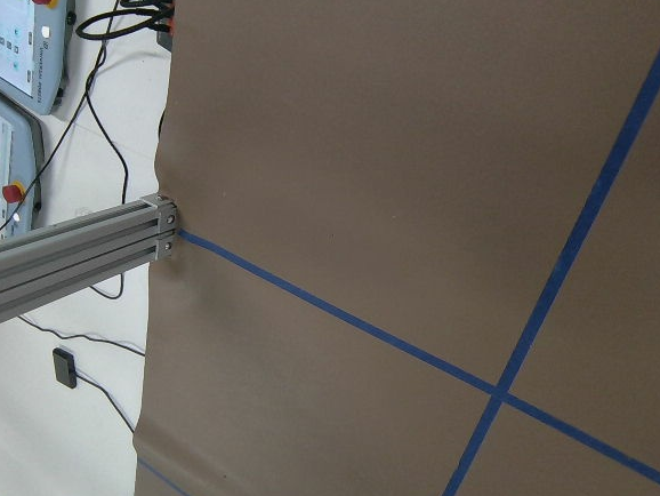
### For this image, determine the depth of the surface at <620, 181>.
[A] 35.9 centimetres [B] 63.1 centimetres [C] 111.1 centimetres [D] 195.4 centimetres
A

### For this image, determine the depth of the surface at <172, 286>.
[A] 12.9 centimetres [B] 28.1 centimetres [C] 61.2 centimetres [D] 5.9 centimetres
C

### For this image, determine the depth of the surface at <457, 124>.
[A] 40.0 centimetres [B] 20.3 centimetres
A

### For this image, determine the depth of the surface at <392, 226>.
[A] 12.2 centimetres [B] 45.2 centimetres [C] 18.9 centimetres [D] 29.3 centimetres
B

### For this image, determine the depth of the surface at <343, 469>.
[A] 36.8 centimetres [B] 56.7 centimetres
B

### For this image, determine the depth of the surface at <642, 321>.
[A] 37.8 centimetres [B] 61.6 centimetres
A

### Find the distance between the surface at <341, 329> and the camera.
[A] 51.1 centimetres [B] 28.5 centimetres
A

### The surface at <341, 329> to the surface at <457, 124>, how far?
[A] 32.0 centimetres [B] 66.7 centimetres [C] 46.2 centimetres [D] 22.2 centimetres
D

